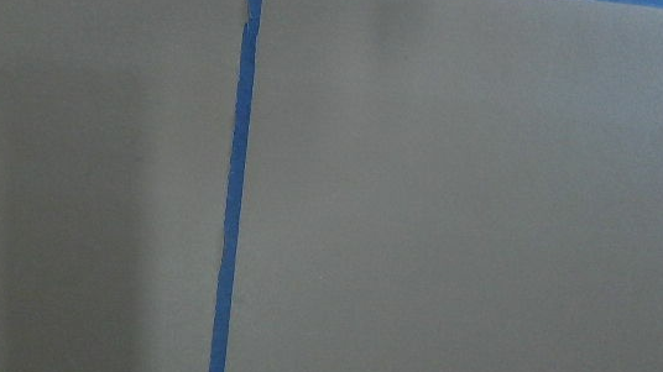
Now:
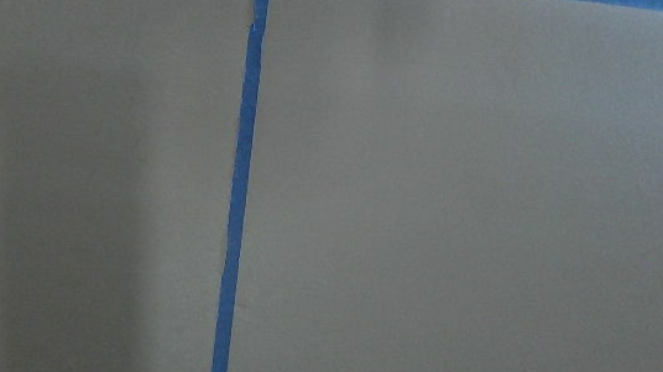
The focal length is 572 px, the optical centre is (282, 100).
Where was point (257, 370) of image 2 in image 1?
[255, 365]
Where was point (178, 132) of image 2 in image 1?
[174, 131]
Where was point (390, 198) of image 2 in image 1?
[384, 194]
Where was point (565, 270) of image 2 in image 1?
[559, 263]
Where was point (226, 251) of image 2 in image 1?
[223, 248]
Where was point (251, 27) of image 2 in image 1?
[245, 27]
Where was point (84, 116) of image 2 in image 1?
[82, 116]
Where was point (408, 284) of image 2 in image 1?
[404, 279]
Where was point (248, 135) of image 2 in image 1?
[243, 133]
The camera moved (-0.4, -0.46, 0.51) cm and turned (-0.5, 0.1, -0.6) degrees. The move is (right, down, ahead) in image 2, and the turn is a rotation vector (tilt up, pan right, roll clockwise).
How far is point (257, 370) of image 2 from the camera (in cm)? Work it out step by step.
Same point in image 1: (255, 365)
Lens distortion: small
With the camera's turn undone = (255, 365) rotated by (0.5, -0.1, 0.6) degrees = (251, 359)
Shift in y = 359 − 370 = -11 px
Pixels from centre = 359 − 100 = 259 px
Depth = (focal length × move down − pixels from centre × move ahead) ÷ shift = (572 × (-0.46) − 259 × 0.51) ÷ (-11) = (-263.12 − 132.09) ÷ (-11) = -395.21 ÷ (-11) = 35.9 cm
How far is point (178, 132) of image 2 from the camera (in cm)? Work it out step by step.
Same point in image 1: (174, 131)
Lens distortion: small
With the camera's turn undone = (174, 131) rotated by (0.5, -0.1, 0.6) degrees = (173, 125)
Shift in y = 125 − 132 = -7 px, too small to triangulate
Depth by eye ≈ 35.6 cm
